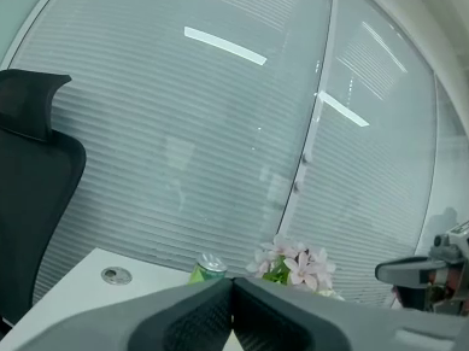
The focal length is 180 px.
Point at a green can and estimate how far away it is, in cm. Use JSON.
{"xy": [207, 267], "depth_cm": 31.5}
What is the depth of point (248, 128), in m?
0.53
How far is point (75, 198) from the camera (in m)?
0.43
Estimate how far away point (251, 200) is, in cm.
55.6
